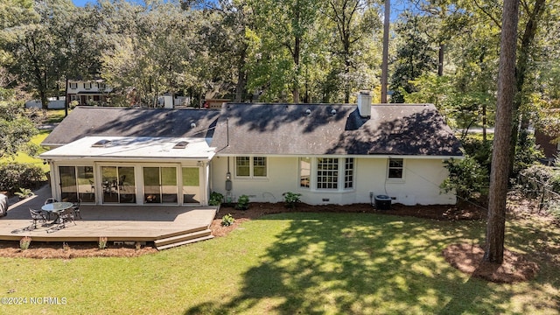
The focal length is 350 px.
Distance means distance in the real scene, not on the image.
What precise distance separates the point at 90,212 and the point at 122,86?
2100 cm

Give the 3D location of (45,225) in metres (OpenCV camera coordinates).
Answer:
(-8.28, 2.40, 12.54)

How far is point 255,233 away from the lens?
42.6 ft

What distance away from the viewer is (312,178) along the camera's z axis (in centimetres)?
1608

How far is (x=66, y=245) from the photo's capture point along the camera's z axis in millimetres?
11516

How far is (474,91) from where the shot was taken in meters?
20.5

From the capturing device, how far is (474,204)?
16.2 meters

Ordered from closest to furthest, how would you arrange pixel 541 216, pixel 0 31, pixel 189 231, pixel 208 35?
pixel 189 231, pixel 541 216, pixel 208 35, pixel 0 31

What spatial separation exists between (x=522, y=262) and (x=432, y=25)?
2214 cm

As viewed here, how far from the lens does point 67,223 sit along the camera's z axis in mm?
12781

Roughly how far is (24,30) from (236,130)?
3837cm

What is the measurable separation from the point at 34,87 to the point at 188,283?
48.7 meters

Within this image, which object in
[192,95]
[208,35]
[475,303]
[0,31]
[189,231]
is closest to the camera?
[475,303]

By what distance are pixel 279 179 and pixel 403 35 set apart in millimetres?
20710

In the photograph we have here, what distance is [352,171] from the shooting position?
1623cm

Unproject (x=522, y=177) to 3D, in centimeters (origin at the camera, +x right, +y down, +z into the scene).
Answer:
(1173, 95, 1712)

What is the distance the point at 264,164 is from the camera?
16203 millimetres

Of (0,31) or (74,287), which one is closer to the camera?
(74,287)

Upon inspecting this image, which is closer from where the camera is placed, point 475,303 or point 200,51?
point 475,303

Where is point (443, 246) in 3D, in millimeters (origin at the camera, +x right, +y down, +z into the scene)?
(5519, 3003, 11992)

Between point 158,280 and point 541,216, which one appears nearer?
point 158,280

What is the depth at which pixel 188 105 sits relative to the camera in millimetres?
48719

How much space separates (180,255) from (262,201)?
577cm
